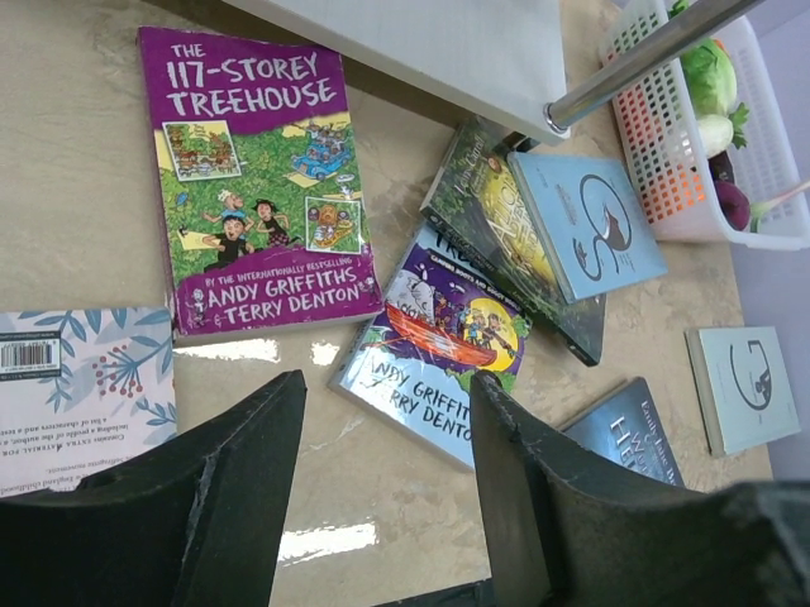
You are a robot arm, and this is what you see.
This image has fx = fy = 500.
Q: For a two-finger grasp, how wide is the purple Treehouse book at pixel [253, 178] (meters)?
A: approximately 0.127 metres
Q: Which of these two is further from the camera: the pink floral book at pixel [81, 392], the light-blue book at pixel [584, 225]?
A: the light-blue book
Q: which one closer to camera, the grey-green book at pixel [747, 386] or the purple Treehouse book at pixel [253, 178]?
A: the purple Treehouse book
